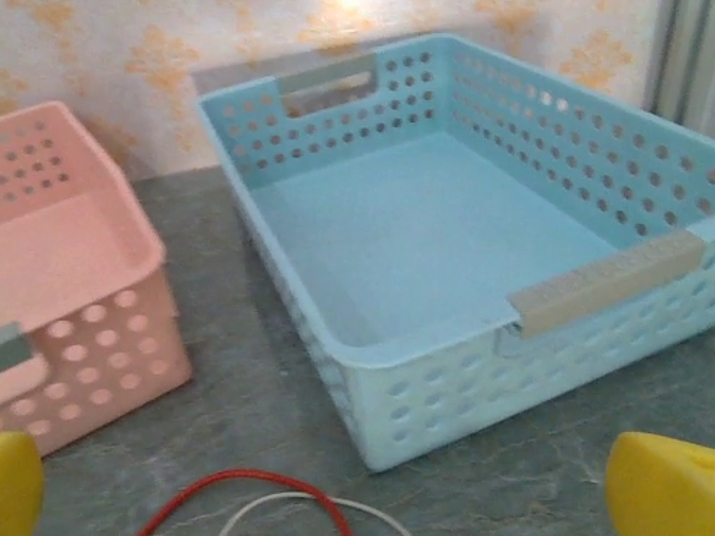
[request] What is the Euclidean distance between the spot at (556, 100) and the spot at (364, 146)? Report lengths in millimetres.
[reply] 156 mm
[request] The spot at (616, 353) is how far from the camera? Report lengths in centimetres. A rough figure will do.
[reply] 25 cm
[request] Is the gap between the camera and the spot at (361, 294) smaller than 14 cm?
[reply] no
